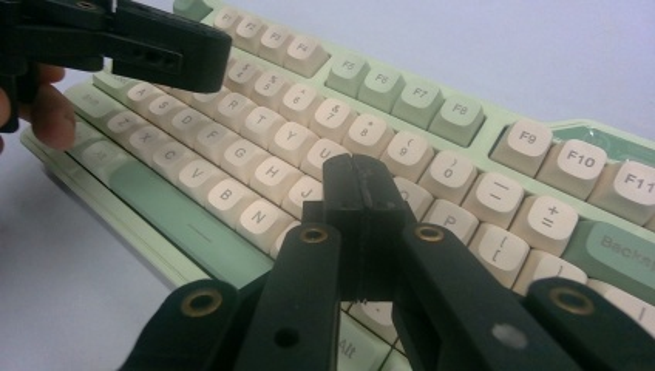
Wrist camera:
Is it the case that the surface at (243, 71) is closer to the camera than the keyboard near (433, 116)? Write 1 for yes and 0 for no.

0

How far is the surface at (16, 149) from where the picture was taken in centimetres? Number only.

20.2

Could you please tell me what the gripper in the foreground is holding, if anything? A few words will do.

Nothing that can be seen

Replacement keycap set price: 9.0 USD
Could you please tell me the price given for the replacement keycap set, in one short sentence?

The replacement keycap set is priced at 9.0 USD.

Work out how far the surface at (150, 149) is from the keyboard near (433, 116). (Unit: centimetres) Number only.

12.9

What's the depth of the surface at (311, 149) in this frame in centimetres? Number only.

14.4

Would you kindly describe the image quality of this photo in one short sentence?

The photo is a little soft and hazy, though many of the letters are still readable.

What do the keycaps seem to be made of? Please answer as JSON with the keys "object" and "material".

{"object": "keycaps", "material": "plastic"}

